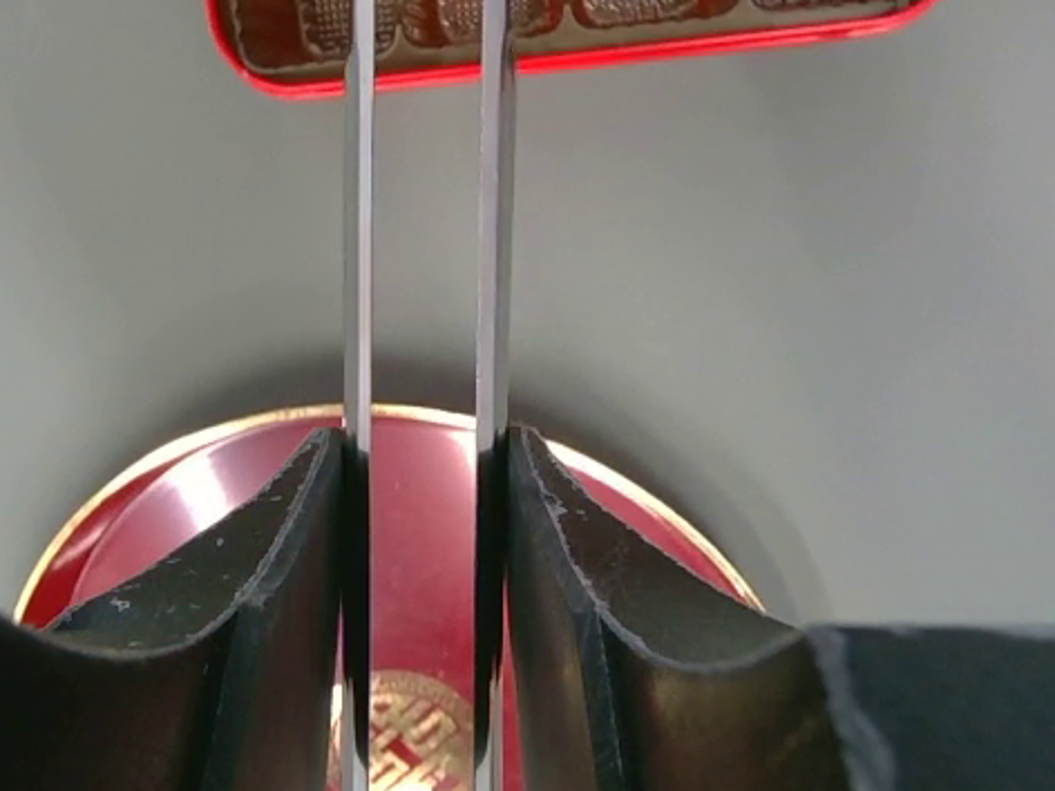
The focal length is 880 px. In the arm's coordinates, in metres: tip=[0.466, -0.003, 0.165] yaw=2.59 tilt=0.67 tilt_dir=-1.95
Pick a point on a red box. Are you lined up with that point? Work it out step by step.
Red box: at (584, 56)
Going straight down, the gripper lands at: (492, 296)
Offset right in the picture ≈ 0.026 m
Offset up in the picture ≈ 0.071 m
Picture right, in the arm's axes = (cos(yaw), sin(yaw)) = (cos(2.59), sin(2.59)) = (-0.852, 0.524)
Picture up, in the arm's axes = (-sin(yaw), cos(yaw)) = (-0.524, -0.852)
Move = offset right * picture right + offset up * picture up = 0.026 * (-0.852, 0.524) + 0.071 * (-0.524, -0.852) = (-0.059, -0.047) m
Goal = tip + move = (0.466, -0.003) + (-0.059, -0.047) = (0.407, -0.050) m
Length of the move = sqrt((-0.059)^2 + (-0.047)^2) = 0.075 m
Lined up (within 0.02 m)? 0.075 >= 0.02, so no
